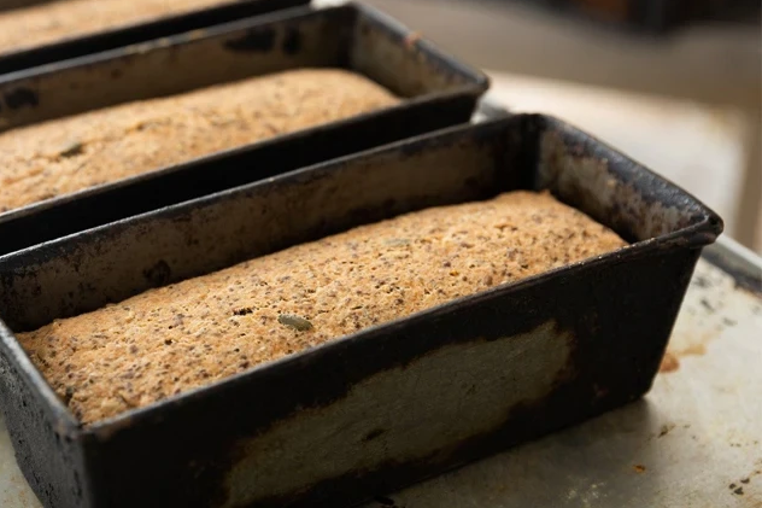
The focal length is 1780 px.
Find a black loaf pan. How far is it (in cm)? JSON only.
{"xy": [144, 193], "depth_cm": 71.4}
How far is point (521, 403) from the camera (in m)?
0.671
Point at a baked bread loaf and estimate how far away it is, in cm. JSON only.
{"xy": [302, 298], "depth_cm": 66.4}
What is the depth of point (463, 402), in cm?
65.3
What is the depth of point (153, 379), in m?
0.628
